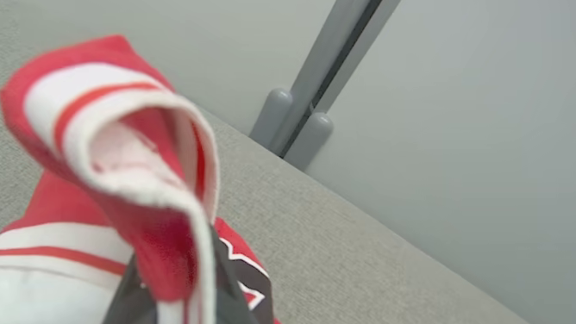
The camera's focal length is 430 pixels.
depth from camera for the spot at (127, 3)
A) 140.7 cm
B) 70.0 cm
B) 70.0 cm
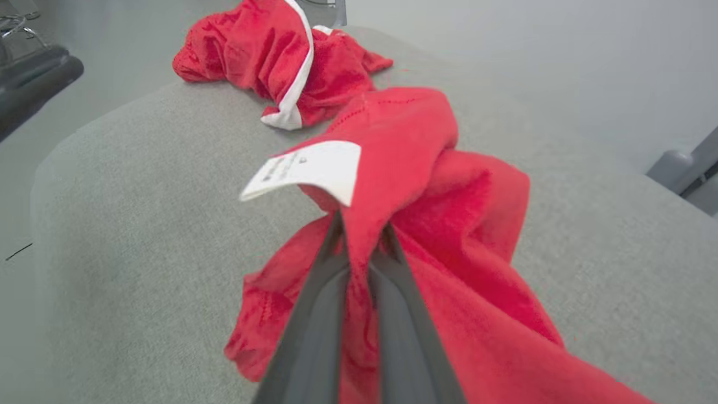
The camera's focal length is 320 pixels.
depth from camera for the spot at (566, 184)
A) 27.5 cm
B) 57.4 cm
A) 27.5 cm
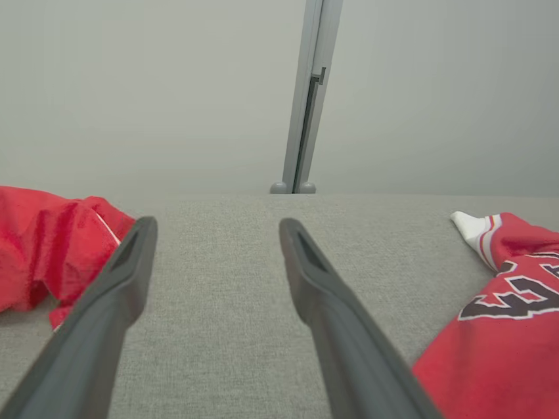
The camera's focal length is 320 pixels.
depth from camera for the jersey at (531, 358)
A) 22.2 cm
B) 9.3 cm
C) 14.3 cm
A) 22.2 cm
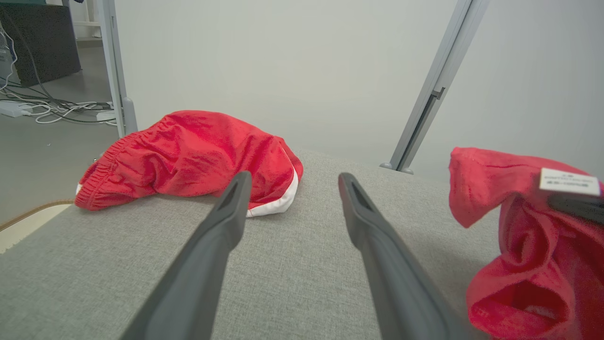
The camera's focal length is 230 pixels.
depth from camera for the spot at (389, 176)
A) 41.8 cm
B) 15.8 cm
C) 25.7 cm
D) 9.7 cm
A) 41.8 cm
